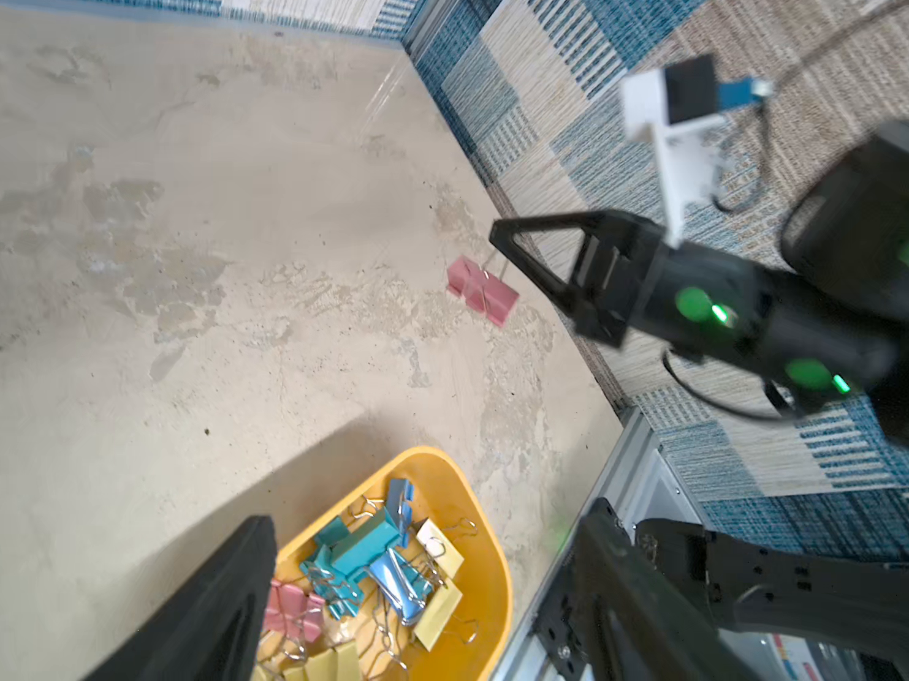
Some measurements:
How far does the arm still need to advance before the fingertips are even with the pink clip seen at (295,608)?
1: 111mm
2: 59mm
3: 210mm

1: 111mm

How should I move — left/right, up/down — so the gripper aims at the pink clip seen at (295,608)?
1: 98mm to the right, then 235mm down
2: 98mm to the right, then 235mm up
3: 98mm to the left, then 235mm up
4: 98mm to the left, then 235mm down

4: 98mm to the left, then 235mm down

